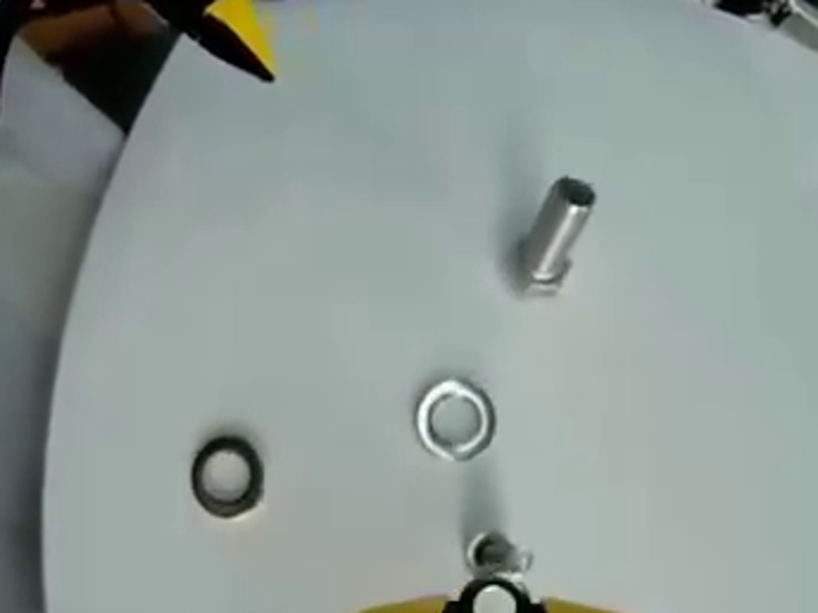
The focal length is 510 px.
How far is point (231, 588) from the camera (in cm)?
18.5
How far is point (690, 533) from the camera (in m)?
0.219
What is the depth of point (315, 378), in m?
0.218
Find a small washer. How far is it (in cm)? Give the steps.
Pixel: (450, 390)
Opposite edges: (455, 378), (455, 459)
Size in the image = 459 − 378 = 81 px
Actual size ≈ 3.6 cm
Depth = focal length × actual size ÷ size in the image = 510 × 3.6 ÷ 81 = 22.7 cm
